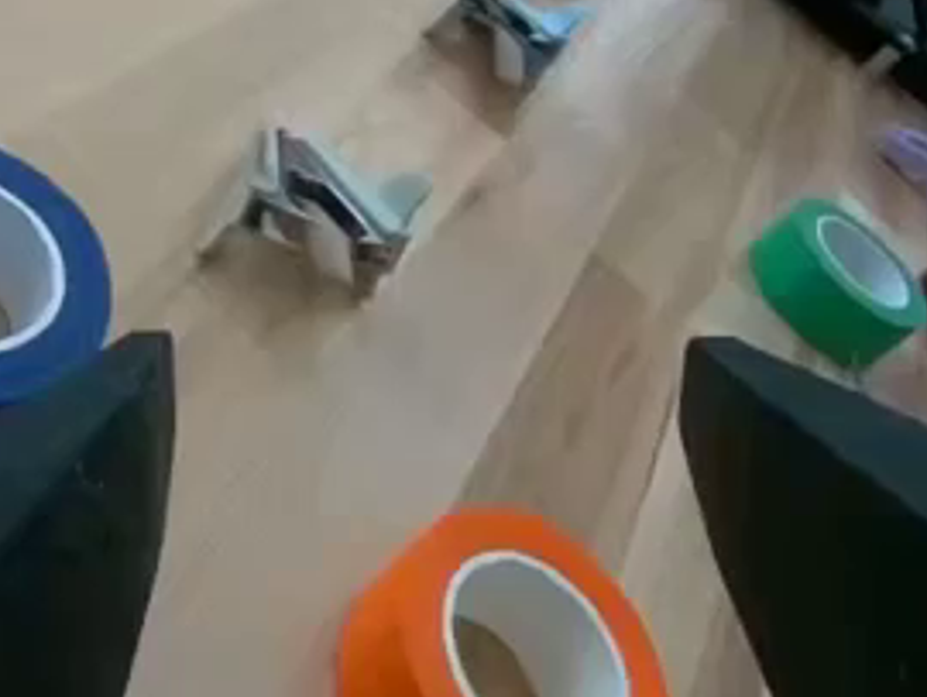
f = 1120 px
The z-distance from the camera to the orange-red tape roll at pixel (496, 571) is 228 mm.
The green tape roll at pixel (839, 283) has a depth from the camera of 391 mm.
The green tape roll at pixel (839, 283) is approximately 58 mm in width.
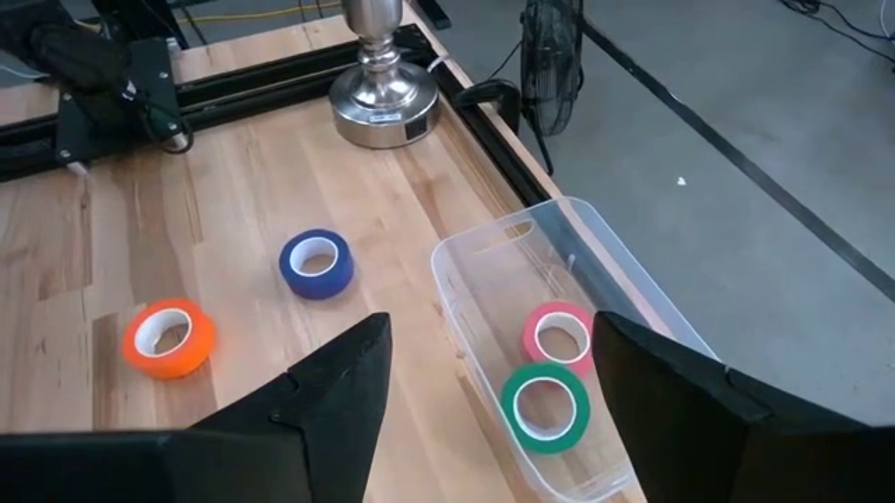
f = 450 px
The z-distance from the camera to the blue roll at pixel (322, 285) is 391 mm.
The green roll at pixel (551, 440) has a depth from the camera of 304 mm.
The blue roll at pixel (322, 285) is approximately 60 mm in width.
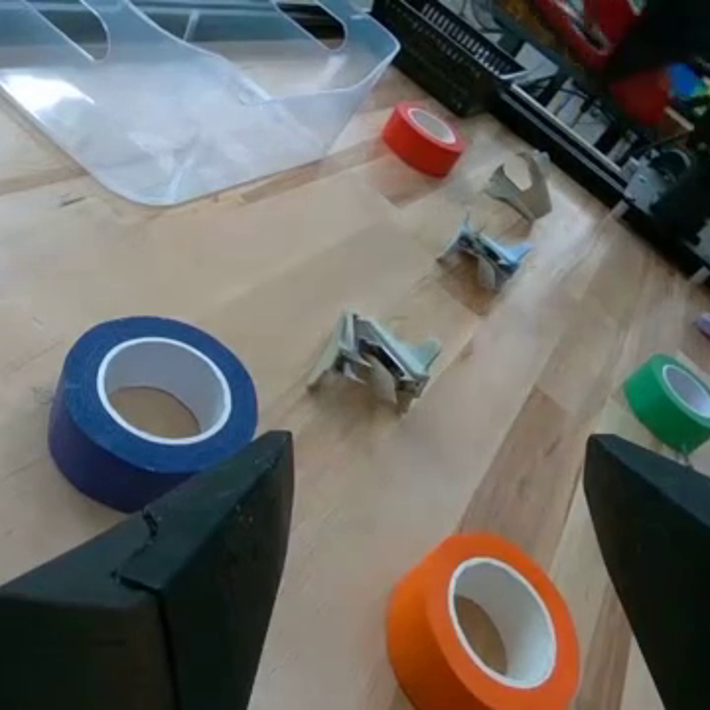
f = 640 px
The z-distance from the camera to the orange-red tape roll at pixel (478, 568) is 228 mm.
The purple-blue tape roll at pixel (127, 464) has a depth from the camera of 184 mm.
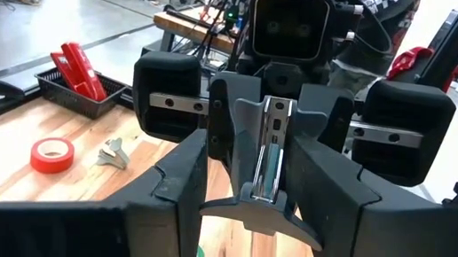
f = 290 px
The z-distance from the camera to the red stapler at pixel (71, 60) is 620 mm.
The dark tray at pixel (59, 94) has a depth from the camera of 599 mm.
